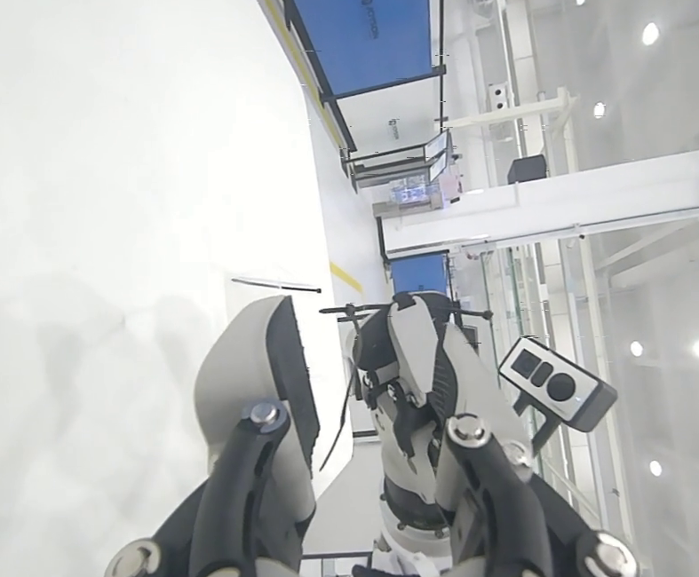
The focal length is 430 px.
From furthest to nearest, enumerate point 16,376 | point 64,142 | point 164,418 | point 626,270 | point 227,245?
point 626,270
point 227,245
point 164,418
point 64,142
point 16,376

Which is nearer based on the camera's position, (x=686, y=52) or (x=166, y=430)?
(x=166, y=430)

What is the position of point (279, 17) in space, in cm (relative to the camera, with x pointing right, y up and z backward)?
(-36.7, 143.4, -232.1)

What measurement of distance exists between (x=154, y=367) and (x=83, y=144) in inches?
4.53

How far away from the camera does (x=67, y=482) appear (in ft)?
0.52

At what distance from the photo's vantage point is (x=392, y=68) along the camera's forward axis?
2.84 meters

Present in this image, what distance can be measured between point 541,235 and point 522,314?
1.36 m

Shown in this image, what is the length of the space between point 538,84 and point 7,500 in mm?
5696

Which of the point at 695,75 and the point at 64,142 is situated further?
the point at 695,75

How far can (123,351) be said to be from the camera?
20.2 cm

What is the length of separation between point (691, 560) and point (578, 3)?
5.71 m

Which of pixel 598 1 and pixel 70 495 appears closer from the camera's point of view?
pixel 70 495

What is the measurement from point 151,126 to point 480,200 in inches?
149.81

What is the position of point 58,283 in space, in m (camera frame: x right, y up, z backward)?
(-0.123, 0.001, -0.177)

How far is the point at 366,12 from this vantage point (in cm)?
238.6

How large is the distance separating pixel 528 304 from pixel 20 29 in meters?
5.08

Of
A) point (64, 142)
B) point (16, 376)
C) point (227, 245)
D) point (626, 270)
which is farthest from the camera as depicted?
point (626, 270)

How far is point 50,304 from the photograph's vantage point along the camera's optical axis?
17.1 centimetres

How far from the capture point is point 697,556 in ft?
10.59

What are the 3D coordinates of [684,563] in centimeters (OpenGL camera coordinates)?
(321.3, -261.8, -336.1)

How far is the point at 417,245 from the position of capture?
156.55 inches

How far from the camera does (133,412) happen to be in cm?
20.0

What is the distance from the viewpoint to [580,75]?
4.44m
